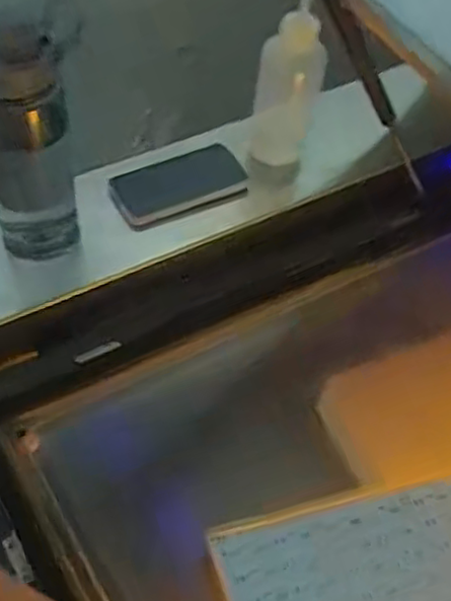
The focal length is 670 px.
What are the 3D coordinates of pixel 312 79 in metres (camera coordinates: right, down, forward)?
(0.105, -0.263, 0.862)

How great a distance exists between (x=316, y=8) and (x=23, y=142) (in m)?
0.342

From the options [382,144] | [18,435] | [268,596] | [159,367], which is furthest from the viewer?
[382,144]

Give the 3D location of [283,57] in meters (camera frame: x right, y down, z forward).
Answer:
(0.065, -0.274, 0.815)

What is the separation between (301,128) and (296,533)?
1.727ft

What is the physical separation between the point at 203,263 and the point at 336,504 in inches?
12.40

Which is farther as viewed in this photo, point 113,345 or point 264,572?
point 113,345

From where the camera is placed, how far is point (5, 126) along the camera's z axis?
633 millimetres

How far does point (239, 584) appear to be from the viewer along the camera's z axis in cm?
55.0

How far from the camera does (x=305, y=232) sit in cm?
83.8

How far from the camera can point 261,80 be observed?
0.839 metres

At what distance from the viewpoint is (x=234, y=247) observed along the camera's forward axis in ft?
2.632

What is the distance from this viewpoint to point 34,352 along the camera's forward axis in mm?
706

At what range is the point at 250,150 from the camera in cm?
89.2

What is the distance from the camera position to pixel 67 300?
28.65 inches

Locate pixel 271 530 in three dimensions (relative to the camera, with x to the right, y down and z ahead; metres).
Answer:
(0.042, 0.211, 0.593)

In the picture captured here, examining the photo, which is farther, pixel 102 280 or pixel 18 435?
pixel 102 280

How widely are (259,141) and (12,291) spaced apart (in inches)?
14.66

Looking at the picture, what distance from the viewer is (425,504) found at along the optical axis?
639 mm

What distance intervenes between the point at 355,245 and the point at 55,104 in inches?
15.42

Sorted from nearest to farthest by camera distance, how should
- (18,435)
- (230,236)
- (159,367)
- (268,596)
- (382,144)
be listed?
(268,596)
(18,435)
(159,367)
(230,236)
(382,144)

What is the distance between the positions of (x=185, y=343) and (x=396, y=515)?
11.39 inches

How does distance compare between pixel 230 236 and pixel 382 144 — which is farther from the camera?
pixel 382 144
